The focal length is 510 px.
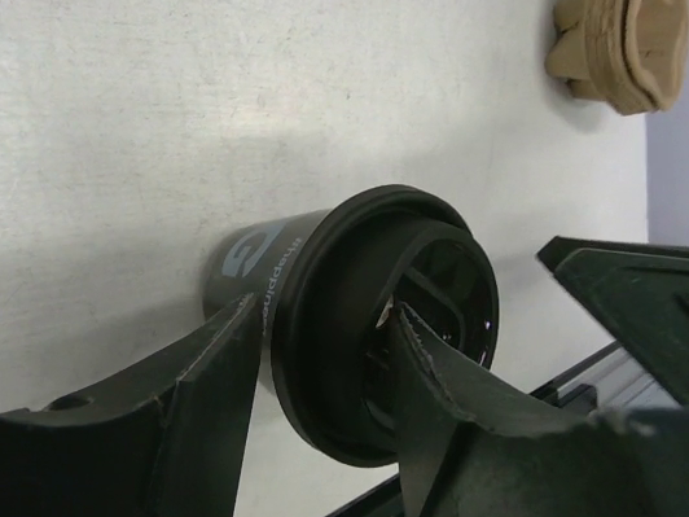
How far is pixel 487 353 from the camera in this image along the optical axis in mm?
178

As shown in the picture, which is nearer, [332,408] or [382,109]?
[332,408]

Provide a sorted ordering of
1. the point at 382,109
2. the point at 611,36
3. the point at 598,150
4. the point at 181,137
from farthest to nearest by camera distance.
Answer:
the point at 598,150, the point at 611,36, the point at 382,109, the point at 181,137

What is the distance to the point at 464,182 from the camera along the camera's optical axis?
0.335 metres

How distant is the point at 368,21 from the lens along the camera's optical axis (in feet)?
0.904

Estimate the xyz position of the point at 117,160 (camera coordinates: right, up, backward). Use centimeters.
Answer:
(-8.9, 3.9, -19.7)

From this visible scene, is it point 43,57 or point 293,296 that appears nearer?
point 293,296

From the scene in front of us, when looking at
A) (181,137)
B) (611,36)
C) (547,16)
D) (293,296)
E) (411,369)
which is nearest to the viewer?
(411,369)

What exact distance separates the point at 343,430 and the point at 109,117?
0.147 metres

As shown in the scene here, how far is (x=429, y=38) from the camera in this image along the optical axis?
307mm

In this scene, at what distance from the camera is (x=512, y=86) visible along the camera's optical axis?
36.6 centimetres

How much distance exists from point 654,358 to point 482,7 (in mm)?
265

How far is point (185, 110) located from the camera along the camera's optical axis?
0.214m

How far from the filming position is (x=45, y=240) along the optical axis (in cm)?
18.3

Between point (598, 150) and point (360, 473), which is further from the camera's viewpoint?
point (598, 150)

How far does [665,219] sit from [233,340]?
0.609 metres

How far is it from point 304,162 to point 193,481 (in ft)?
0.612

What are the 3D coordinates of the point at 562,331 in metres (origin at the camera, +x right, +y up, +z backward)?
(0.185, -0.061, -0.432)

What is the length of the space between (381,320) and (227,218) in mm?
117

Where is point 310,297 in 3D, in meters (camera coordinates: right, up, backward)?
(-0.009, -0.011, -0.140)

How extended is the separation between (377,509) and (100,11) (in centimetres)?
29.0

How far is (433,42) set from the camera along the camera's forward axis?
309mm

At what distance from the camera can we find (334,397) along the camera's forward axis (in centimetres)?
13.6
